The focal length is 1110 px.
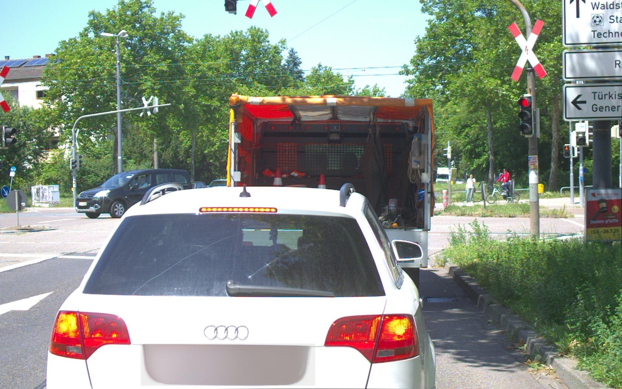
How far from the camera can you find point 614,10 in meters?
18.3

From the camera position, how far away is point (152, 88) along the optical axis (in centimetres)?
7707

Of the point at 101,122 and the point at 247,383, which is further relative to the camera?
the point at 101,122

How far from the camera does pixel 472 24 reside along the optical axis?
6794cm

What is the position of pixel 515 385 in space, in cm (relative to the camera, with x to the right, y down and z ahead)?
(151, 142, 813)

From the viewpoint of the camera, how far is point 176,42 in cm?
7629

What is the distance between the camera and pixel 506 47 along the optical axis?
6342cm

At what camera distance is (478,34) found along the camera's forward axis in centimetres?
6783

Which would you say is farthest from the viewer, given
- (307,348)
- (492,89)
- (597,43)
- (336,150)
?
(492,89)

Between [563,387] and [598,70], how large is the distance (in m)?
11.3

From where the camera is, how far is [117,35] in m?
72.2

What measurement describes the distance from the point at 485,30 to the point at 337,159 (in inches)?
1917

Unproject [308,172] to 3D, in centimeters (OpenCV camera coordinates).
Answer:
(-1, -25, 1504)

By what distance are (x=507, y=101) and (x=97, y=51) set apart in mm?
27728

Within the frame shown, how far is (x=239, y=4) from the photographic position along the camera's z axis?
84.4 feet

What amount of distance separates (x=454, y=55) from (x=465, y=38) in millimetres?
1408

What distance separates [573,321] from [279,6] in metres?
16.9

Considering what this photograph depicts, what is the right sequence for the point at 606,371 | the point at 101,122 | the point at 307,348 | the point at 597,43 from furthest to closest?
the point at 101,122
the point at 597,43
the point at 606,371
the point at 307,348

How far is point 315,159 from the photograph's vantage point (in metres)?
15.0

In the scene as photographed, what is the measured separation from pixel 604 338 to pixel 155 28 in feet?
235

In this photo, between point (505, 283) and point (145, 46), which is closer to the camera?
point (505, 283)

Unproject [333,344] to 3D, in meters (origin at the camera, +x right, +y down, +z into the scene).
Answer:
(0.09, 0.59, 4.27)
